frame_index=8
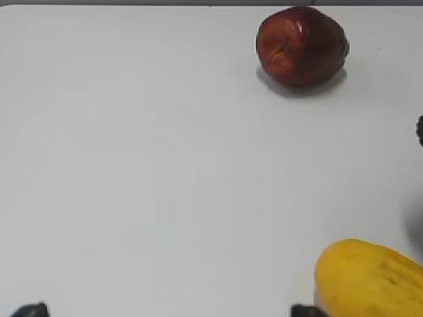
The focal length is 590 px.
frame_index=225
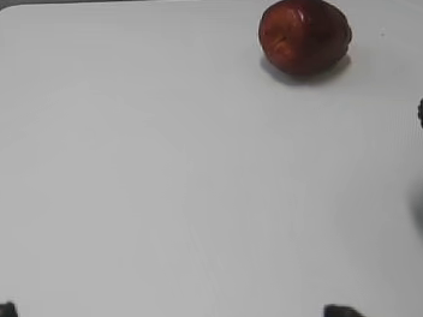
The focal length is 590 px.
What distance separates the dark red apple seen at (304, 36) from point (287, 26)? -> 0.018 m
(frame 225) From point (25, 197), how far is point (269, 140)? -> 0.216 m
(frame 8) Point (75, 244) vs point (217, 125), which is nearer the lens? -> point (75, 244)
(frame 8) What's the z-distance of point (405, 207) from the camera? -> 0.477 m
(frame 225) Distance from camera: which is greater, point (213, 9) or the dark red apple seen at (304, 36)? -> point (213, 9)
